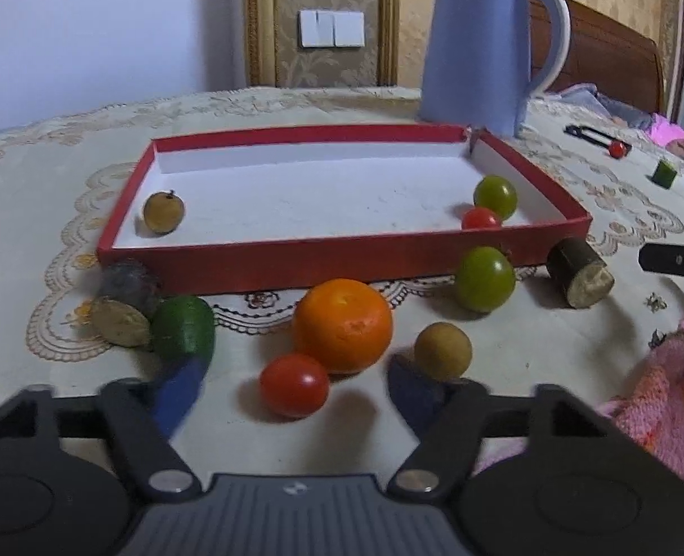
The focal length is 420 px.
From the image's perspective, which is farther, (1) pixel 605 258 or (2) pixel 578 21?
(2) pixel 578 21

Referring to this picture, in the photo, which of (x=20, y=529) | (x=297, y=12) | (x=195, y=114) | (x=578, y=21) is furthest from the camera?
(x=578, y=21)

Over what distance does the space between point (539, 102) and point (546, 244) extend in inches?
26.49

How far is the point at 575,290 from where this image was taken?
0.216 m

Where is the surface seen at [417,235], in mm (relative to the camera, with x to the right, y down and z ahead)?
(40, -22, 217)

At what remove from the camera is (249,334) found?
19.6 centimetres

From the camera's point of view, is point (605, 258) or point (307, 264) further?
point (605, 258)

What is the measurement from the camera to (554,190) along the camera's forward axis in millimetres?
293

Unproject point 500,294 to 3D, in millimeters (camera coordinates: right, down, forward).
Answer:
(82, 9, 206)

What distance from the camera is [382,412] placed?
0.164 metres

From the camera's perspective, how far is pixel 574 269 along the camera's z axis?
215 mm

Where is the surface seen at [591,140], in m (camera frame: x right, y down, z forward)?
(0.395, -0.205, 0.545)

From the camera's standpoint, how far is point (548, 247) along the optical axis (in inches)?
9.73

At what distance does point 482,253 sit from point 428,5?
1.083 metres

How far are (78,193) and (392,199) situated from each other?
0.887 feet

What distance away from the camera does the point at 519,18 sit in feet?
1.367

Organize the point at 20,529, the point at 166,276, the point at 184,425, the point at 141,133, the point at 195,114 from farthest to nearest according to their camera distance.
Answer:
1. the point at 195,114
2. the point at 141,133
3. the point at 166,276
4. the point at 184,425
5. the point at 20,529

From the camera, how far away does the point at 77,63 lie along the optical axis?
2.263 feet

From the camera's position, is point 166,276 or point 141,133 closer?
point 166,276

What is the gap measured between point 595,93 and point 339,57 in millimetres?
1119

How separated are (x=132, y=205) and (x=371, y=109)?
39.4 centimetres

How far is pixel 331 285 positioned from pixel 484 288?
8.1 centimetres

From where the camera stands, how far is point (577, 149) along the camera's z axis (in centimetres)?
49.8
